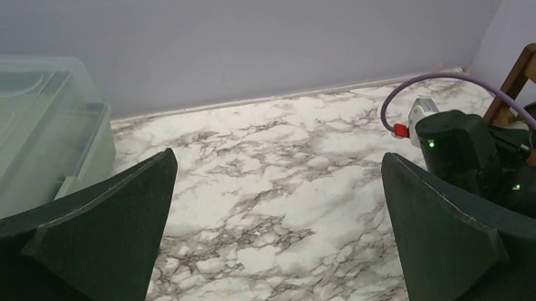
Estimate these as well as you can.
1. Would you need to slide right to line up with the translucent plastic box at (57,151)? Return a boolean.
false
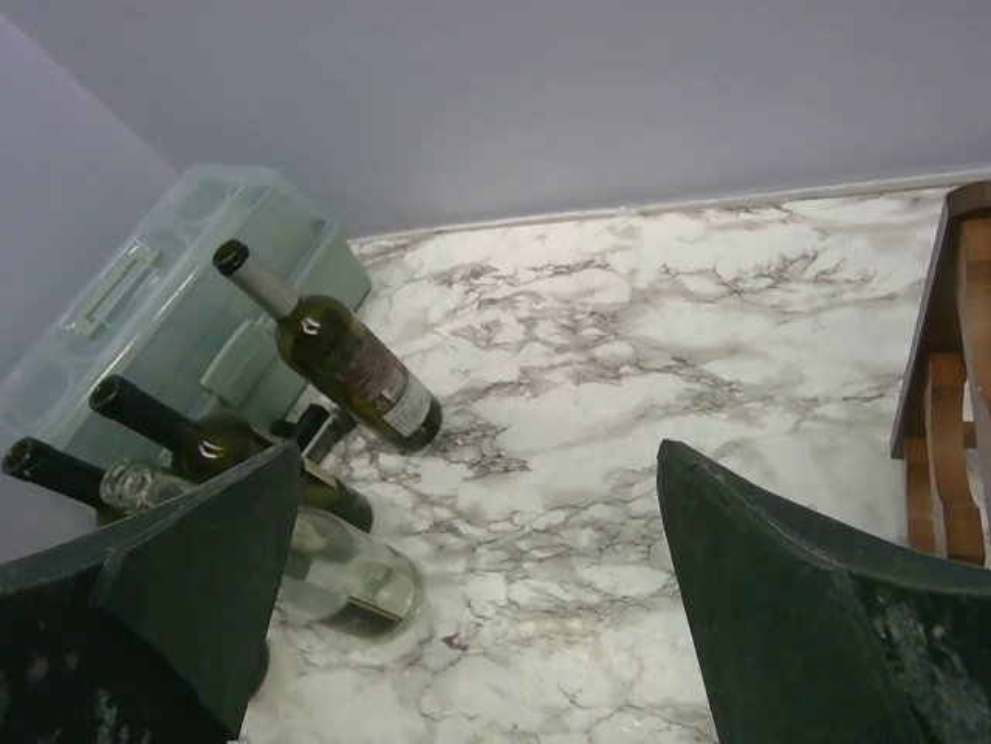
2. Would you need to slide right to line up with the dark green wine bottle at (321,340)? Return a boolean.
false
